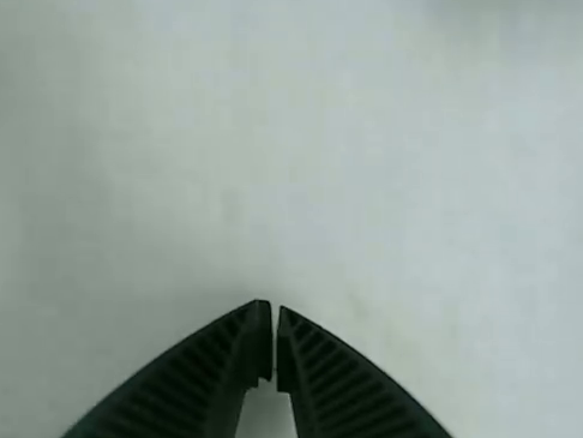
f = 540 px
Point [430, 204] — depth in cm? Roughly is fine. About 13 cm.
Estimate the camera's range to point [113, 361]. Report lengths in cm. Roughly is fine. About 13 cm.
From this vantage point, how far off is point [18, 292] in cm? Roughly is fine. About 13 cm.
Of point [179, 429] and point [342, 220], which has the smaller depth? Point [179, 429].
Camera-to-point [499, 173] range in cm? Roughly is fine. About 13 cm.
